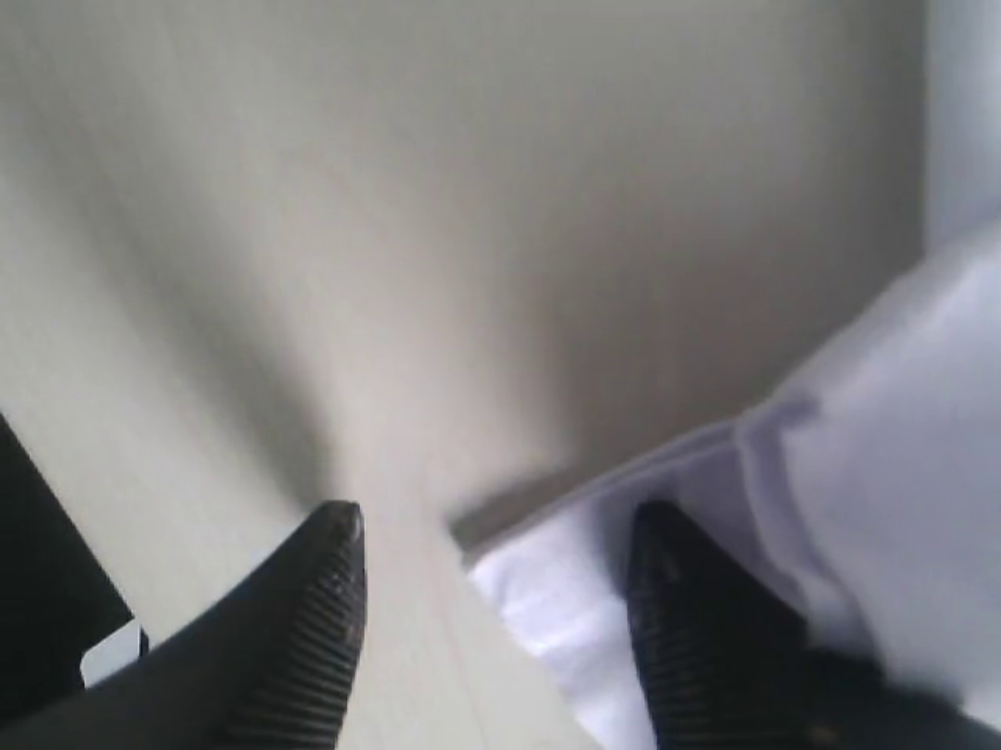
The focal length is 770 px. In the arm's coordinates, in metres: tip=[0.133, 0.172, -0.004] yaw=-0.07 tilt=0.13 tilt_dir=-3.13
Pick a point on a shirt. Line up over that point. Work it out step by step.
Shirt: at (876, 471)
Spot straight below the gripper: (500, 520)
Offset right in the image ≈ 0.055 m
Offset up in the image ≈ 0.017 m
Image right, in the arm's axes = (cos(yaw), sin(yaw)) = (cos(-0.07), sin(-0.07)) = (0.998, -0.070)
Image up, in the arm's axes = (-sin(yaw), cos(yaw)) = (0.070, 0.998)
Move = offset right * image right + offset up * image up = 0.055 * (0.998, -0.070) + 0.017 * (0.070, 0.998) = (0.056, 0.013) m
Goal = tip + move = (0.133, 0.172) + (0.056, 0.013) = (0.189, 0.185) m
Length of the move = sqrt(0.056^2 + 0.013^2) = 0.057 m
Lined up to begin with (within 0.02 m)? 0.057 >= 0.02, so no
